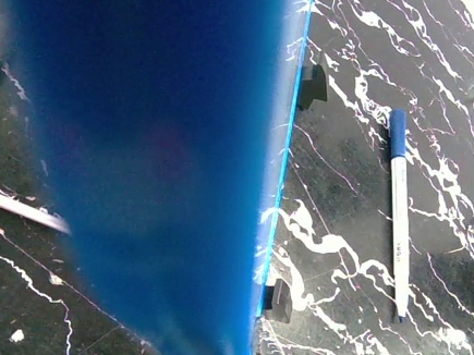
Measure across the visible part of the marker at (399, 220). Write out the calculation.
Real span ≈ 15.9 cm
Edge pixels: (397, 109), (402, 321)
Apparent span = √((402 - 397)² + (321 - 109)²) = 212 px
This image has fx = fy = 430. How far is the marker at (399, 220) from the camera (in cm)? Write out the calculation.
Depth = focal length · real span / apparent span = 430 · 15.9 / 212 = 32.2 cm
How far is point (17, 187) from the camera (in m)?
0.178
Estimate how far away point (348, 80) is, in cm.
30.6
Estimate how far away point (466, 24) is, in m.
0.419
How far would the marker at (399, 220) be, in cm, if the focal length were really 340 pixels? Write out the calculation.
Depth = focal length · real span / apparent span = 340 · 15.9 / 212 = 25.5 cm
